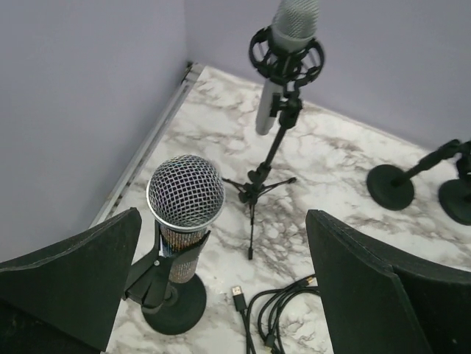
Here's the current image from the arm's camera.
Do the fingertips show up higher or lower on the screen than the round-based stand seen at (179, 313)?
higher

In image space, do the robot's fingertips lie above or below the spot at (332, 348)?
above

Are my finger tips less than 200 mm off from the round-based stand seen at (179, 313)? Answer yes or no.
no

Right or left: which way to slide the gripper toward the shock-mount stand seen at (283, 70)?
right

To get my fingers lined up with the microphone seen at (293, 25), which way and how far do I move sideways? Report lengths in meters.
right by 0.066 m

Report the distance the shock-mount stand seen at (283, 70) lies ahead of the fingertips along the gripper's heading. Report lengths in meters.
about 0.236 m

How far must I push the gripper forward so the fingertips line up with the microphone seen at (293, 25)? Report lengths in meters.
about 0.239 m

